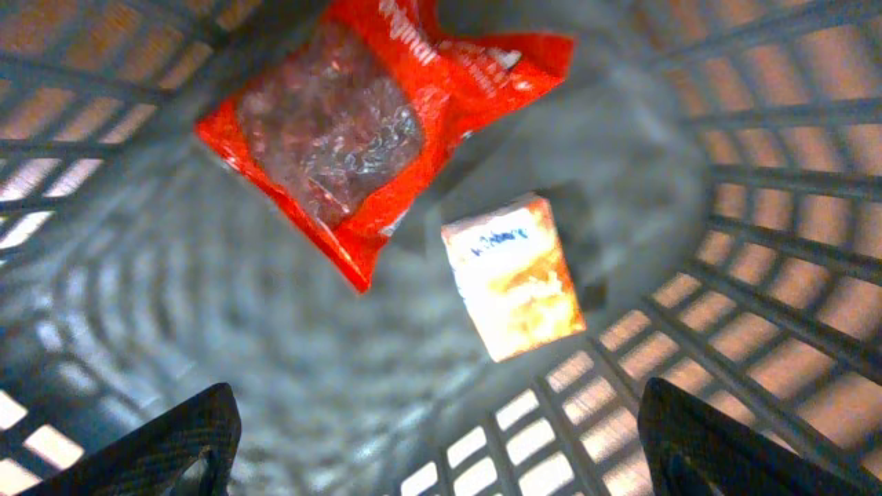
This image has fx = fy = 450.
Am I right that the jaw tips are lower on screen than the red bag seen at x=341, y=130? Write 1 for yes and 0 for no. 1
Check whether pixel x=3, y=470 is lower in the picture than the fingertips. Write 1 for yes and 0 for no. 1
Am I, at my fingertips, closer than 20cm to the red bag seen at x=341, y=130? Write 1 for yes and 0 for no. 1
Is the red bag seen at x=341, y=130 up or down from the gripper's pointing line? up
